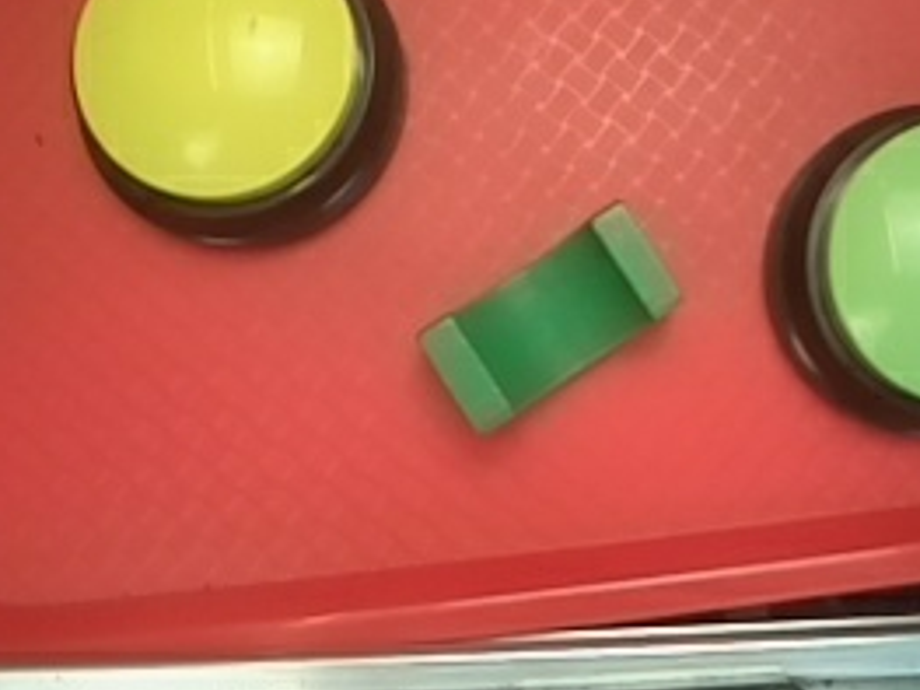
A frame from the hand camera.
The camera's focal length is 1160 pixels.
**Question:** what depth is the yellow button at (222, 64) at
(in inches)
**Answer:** 11.0 in.

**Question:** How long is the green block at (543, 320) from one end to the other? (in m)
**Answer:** 0.061 m.

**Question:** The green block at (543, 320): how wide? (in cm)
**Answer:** 3.0 cm.

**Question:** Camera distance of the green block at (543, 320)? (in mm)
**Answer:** 295 mm.

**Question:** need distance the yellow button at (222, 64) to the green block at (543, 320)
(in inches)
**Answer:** 4.0 in.

